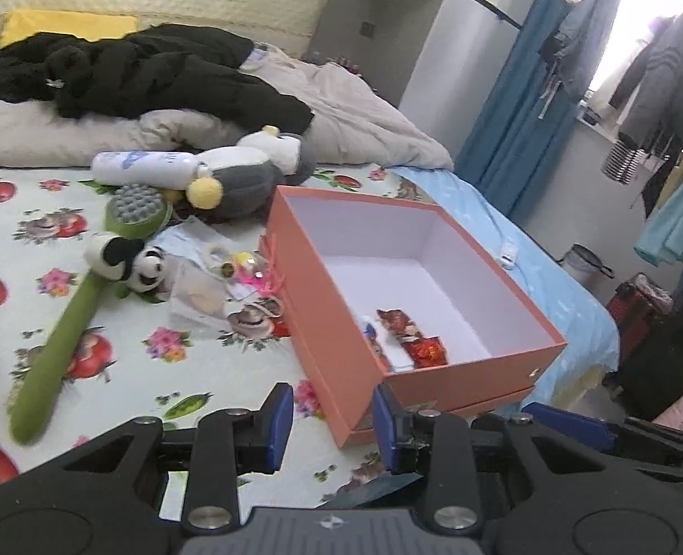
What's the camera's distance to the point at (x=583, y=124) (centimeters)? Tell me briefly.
Measured from the camera, the point at (x=583, y=124) is 216.4 centimeters away.
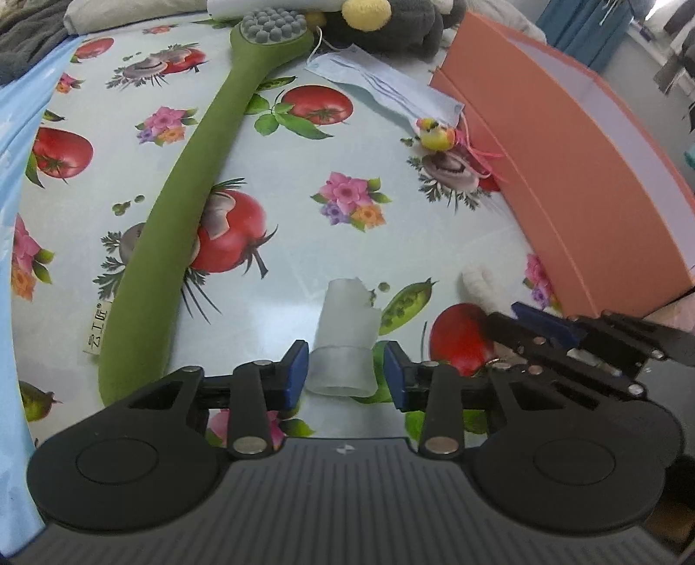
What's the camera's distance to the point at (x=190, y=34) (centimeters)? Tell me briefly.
Measured from the camera, the point at (x=190, y=34) is 31.4 centimeters away.
